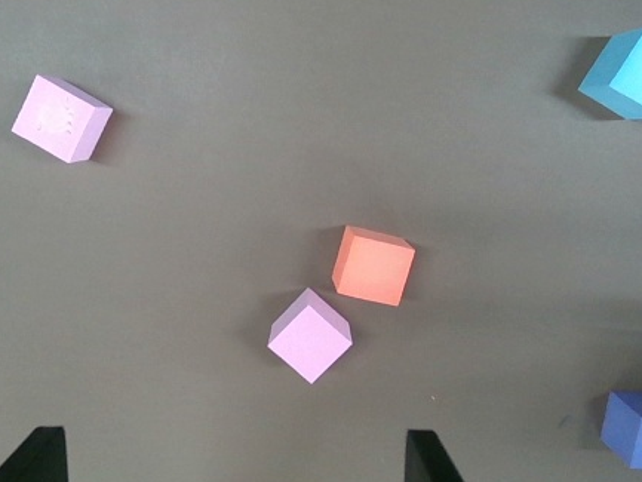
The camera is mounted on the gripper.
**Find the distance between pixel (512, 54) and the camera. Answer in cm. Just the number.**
59.3

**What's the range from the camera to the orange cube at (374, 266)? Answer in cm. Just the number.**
56.4

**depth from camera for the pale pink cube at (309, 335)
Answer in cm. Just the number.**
57.2

